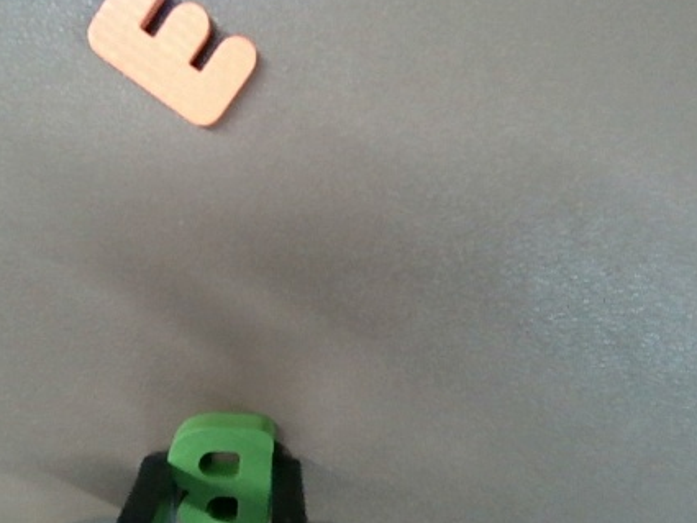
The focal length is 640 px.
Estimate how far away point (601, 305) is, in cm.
15.1
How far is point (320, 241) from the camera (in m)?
0.146
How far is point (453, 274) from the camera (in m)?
0.149
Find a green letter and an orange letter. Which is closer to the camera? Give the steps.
Green letter: pixel (218, 474), depth ≈ 15.4 cm
Orange letter: pixel (171, 41), depth ≈ 13.0 cm
Comparison: 13.0 < 15.4
Closer to the camera: orange letter
